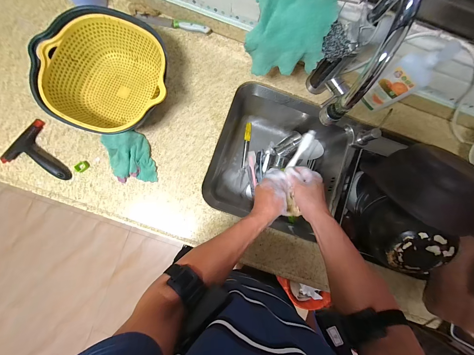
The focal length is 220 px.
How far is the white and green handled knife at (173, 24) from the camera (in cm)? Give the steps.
Edge pixels: (135, 17), (211, 30)
Actual size across the view: about 21.4 cm
Apparent size = sqrt((211 - 135)^2 + (30 - 17)^2) = 77 px
Distance = focal length * actual size / apparent size = 220 * 21.4 / 77 = 61.1 cm
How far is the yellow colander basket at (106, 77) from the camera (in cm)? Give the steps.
Edge pixels: (29, 68), (167, 68)
Actual size across the view: about 34.0 cm
Apparent size = 167 - 29 = 138 px
Distance = focal length * actual size / apparent size = 220 * 34.0 / 138 = 54.2 cm
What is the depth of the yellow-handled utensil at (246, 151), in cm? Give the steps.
Edge pixels: (248, 122), (243, 173)
Actual size across the view: about 19.4 cm
Apparent size = sqrt((248 - 243)^2 + (173 - 122)^2) = 51 px
Distance = focal length * actual size / apparent size = 220 * 19.4 / 51 = 83.7 cm
